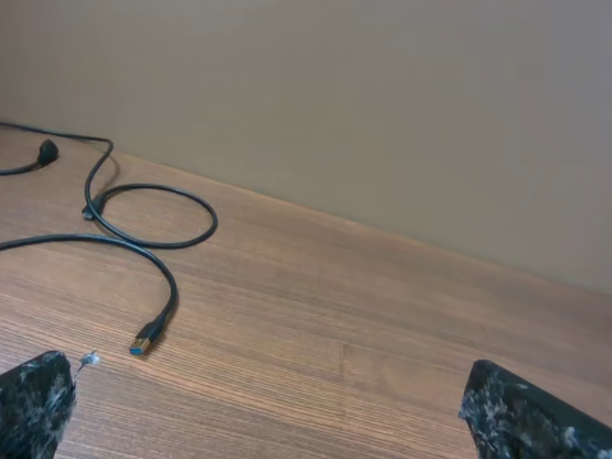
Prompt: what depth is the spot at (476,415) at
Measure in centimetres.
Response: 9.4 centimeters.

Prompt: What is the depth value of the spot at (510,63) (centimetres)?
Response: 54.2 centimeters.

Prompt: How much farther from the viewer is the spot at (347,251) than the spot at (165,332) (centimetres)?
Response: 22.0 centimeters.

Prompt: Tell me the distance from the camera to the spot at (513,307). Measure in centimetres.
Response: 55.6 centimeters.

